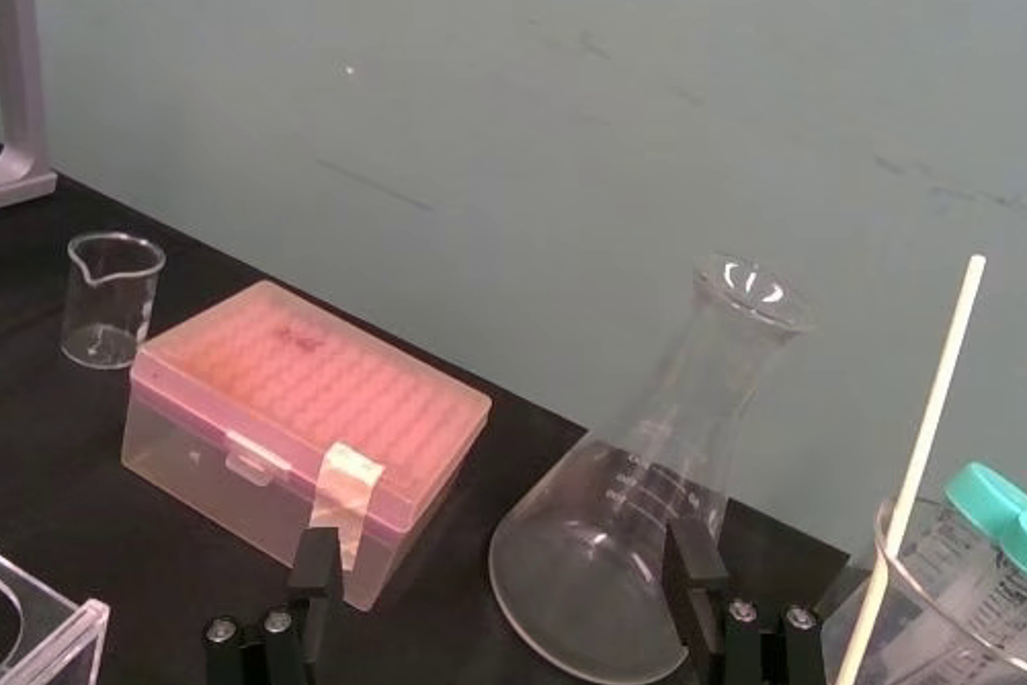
the pink box seen at (285,421) width (real): 11.6 cm
